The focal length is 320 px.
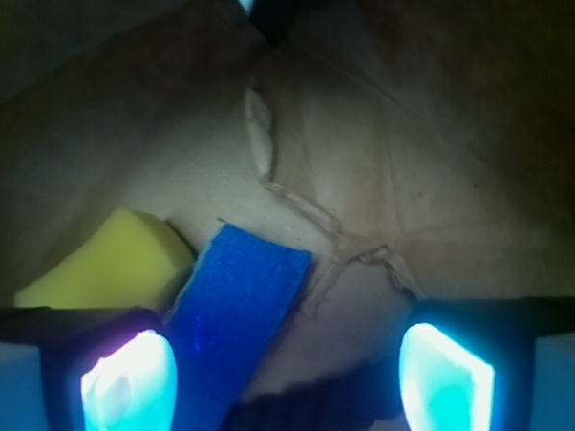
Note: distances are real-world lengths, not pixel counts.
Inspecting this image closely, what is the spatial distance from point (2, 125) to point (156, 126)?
1.84 inches

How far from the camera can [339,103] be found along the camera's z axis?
113 millimetres

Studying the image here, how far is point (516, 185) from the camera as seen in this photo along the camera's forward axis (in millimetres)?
107

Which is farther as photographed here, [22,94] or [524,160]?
[524,160]

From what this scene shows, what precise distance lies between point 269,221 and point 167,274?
3.9 centimetres

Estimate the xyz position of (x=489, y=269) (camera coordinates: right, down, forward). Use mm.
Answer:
(67, 18, 103)

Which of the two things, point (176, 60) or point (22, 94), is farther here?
point (176, 60)

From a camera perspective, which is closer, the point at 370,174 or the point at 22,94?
the point at 22,94

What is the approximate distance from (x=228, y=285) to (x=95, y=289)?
38 millimetres

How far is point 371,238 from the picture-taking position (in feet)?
0.351

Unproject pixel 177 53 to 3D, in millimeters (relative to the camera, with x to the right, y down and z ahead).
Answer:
(-38, -56, 106)

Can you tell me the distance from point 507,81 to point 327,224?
74 mm

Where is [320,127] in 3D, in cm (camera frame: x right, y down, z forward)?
(1.2, -3.1, 11.2)

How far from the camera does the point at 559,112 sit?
96mm

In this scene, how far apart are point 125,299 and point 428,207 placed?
3.93 inches

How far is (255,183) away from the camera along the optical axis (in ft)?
0.369

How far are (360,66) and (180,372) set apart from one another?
0.113m

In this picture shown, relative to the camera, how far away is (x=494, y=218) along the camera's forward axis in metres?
0.106

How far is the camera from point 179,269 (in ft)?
0.293

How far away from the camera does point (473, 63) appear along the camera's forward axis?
0.099 m

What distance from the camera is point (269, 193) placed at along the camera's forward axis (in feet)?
0.366
